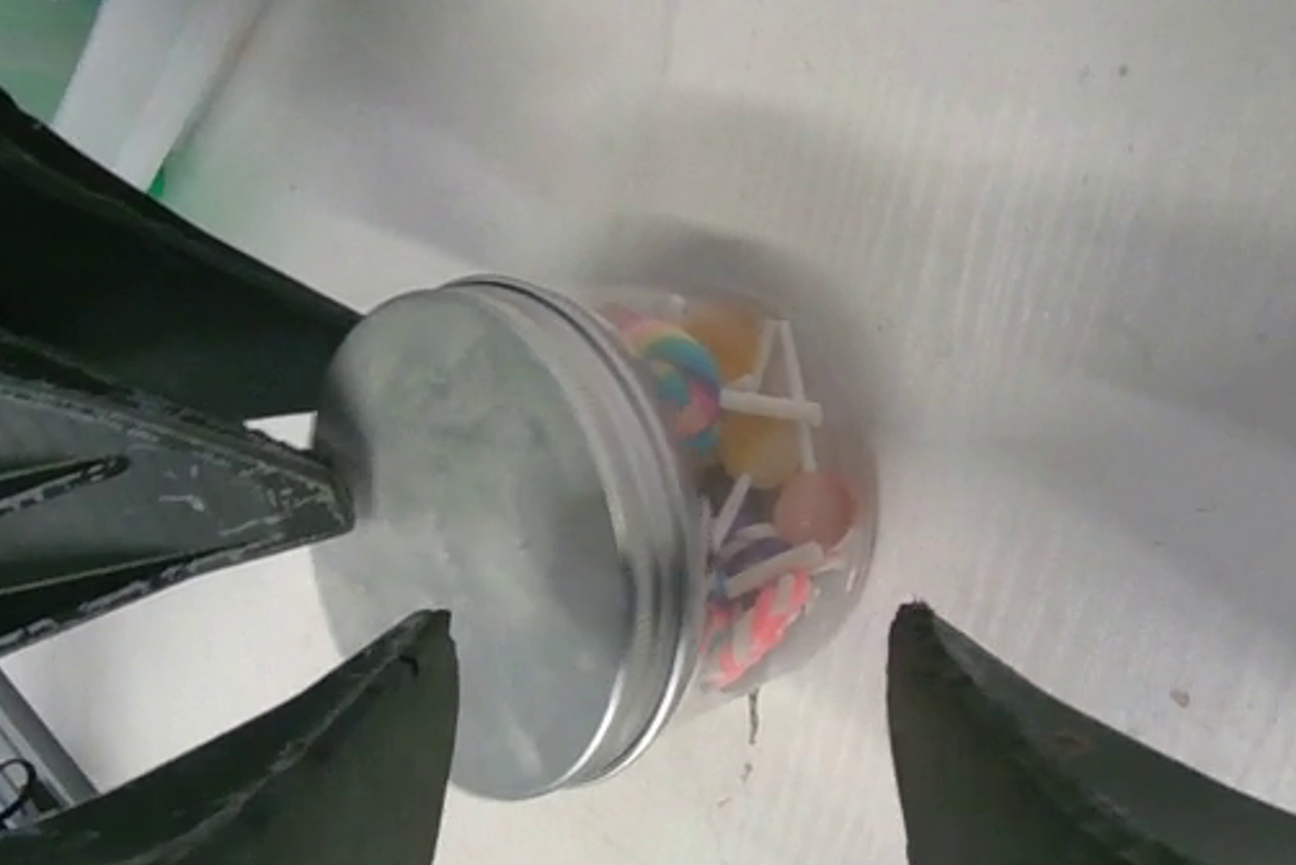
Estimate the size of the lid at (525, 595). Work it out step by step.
Physical span ≈ 7.7 cm
Opposite edges: (416, 295), (591, 778)
Apparent span = √((591 - 416)² + (778 - 295)²) = 514 px
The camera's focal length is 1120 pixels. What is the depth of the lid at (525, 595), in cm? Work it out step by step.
Depth = focal length × physical span / apparent span = 1120 × 7.7 / 514 = 16.8 cm
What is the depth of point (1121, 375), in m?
0.166
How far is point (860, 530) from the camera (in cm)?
19.9
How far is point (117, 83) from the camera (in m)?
0.289
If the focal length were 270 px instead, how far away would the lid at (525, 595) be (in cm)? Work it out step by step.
Depth = focal length × physical span / apparent span = 270 × 7.7 / 514 = 4.0 cm
